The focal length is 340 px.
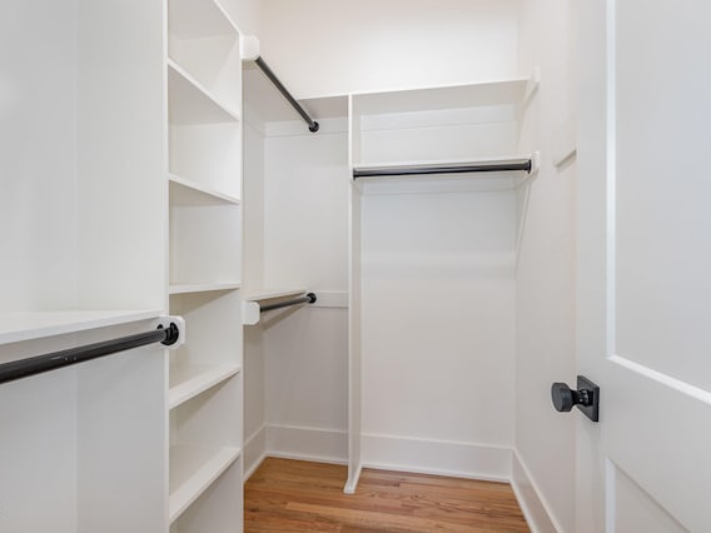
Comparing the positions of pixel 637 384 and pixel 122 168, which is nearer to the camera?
pixel 637 384

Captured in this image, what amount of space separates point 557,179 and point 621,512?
107 centimetres

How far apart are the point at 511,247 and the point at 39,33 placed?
2045 mm

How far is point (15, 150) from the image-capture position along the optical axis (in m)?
0.87

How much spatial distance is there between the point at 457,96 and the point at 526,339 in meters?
1.29

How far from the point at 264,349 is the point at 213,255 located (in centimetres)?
98

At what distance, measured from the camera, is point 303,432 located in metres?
2.12

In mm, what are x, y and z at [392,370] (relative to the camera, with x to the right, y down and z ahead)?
(222, 622, 2027)

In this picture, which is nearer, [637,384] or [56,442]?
[637,384]

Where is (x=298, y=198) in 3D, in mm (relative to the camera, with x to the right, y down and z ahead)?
(-352, -426, 2131)

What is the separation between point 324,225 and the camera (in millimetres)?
2100

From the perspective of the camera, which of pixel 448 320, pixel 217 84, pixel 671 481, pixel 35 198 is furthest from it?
pixel 448 320

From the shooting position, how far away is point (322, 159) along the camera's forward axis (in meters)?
2.10

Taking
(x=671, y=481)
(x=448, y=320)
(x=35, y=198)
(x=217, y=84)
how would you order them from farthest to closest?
1. (x=448, y=320)
2. (x=217, y=84)
3. (x=35, y=198)
4. (x=671, y=481)

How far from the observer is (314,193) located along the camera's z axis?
2.11 m

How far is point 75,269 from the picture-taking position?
3.32 feet

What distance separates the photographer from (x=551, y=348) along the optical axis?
1.32 m

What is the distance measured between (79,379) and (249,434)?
1.19 metres

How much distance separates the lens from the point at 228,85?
4.51 feet

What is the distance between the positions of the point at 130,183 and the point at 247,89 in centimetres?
108

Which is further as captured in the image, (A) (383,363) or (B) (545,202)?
(A) (383,363)

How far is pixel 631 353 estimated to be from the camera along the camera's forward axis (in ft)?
1.85

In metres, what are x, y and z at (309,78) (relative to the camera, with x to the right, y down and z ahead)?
(-0.28, -1.16, 2.10)
